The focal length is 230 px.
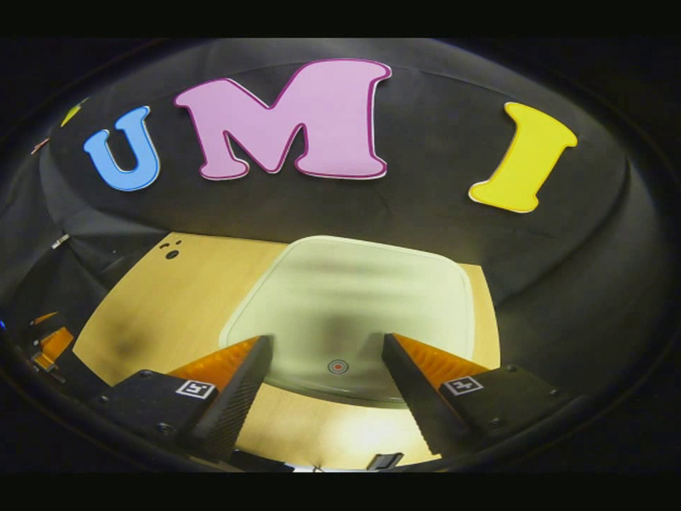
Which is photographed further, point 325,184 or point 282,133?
point 325,184

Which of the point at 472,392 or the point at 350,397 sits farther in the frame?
the point at 350,397

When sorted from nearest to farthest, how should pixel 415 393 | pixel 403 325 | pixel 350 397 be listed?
pixel 415 393
pixel 350 397
pixel 403 325

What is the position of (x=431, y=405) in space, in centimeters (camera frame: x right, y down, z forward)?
(4.3, 7.6, 7.4)

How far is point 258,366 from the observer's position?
4.49 inches

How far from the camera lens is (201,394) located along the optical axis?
0.059 m

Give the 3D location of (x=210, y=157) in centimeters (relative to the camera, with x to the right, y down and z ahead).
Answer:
(-25.0, -22.2, 34.4)

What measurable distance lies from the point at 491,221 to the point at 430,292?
1.098 feet

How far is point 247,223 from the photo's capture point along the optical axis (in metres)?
0.566

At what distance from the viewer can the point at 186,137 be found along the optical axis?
0.970 ft

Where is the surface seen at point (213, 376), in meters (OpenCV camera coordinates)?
(-0.062, 0.068, 0.082)

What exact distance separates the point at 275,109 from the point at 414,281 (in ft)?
1.096

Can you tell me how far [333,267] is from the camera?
0.760 ft

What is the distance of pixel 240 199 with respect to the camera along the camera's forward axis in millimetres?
459

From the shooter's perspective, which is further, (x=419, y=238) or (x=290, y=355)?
(x=419, y=238)

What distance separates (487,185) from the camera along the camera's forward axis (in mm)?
326

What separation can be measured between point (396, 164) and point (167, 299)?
68.9cm

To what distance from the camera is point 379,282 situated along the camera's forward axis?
0.698ft

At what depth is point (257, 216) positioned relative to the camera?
52.4 centimetres

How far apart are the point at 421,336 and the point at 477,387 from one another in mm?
97

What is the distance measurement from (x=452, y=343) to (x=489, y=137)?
0.342 meters

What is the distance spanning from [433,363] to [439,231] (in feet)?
1.355

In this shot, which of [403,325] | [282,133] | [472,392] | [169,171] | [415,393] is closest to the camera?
[472,392]
